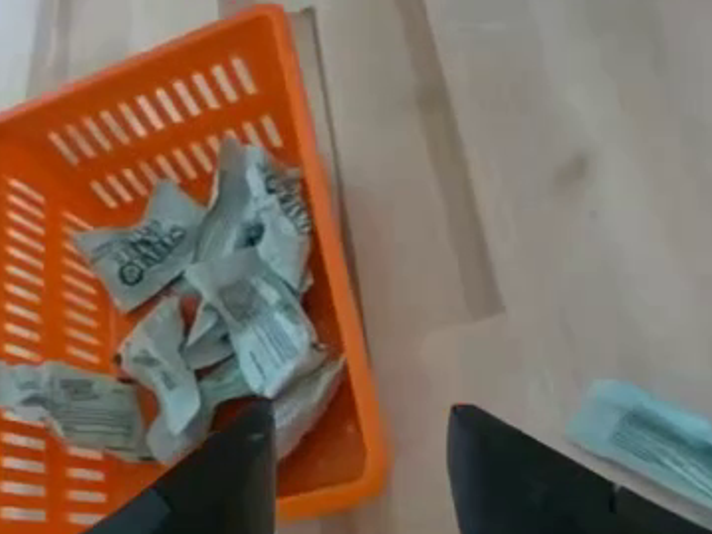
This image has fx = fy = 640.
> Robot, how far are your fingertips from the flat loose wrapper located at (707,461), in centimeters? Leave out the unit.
10.5
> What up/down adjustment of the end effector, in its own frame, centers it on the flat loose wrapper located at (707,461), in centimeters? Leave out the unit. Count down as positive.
3.2
